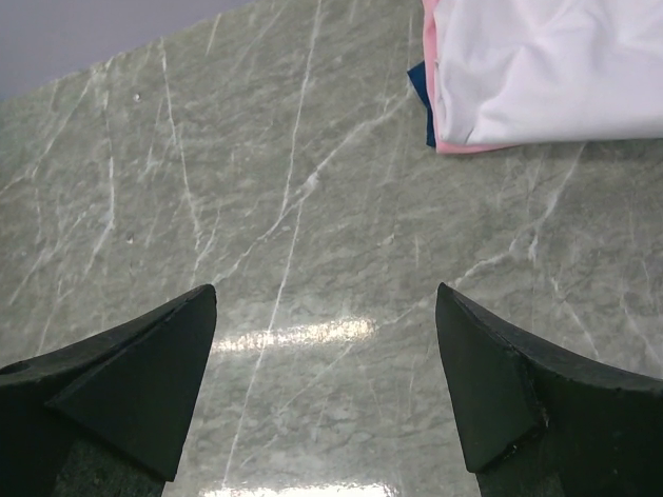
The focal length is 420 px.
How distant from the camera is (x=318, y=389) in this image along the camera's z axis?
0.367m

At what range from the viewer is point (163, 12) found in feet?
1.730

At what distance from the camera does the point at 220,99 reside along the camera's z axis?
49.5cm

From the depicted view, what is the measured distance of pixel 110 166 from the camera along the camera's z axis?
20.88 inches

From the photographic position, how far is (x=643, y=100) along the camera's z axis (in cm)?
27.7

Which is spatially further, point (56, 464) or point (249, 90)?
point (249, 90)

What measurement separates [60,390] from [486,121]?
0.343m

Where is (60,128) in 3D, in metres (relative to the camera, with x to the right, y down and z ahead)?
(-0.382, -0.169, 0.584)

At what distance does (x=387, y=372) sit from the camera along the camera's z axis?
0.351 m

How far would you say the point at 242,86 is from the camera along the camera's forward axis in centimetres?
48.8

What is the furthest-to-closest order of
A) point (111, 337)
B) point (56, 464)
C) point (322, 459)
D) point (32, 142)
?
point (32, 142)
point (322, 459)
point (111, 337)
point (56, 464)

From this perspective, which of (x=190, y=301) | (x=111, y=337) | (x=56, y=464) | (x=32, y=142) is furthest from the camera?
(x=32, y=142)

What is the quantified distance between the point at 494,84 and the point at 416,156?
0.093 metres

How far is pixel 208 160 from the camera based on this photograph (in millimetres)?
478

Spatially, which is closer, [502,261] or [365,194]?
[502,261]

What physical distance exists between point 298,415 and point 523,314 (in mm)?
209

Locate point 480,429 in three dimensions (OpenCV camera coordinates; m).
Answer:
(0.037, 0.045, 0.102)

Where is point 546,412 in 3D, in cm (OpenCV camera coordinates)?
(3.7, 2.8, 6.9)

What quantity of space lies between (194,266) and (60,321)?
19.2 centimetres

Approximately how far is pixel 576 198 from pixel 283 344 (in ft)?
0.933

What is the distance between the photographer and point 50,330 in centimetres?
49.4

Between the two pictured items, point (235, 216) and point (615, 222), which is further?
point (235, 216)

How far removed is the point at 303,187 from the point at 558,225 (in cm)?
23.7
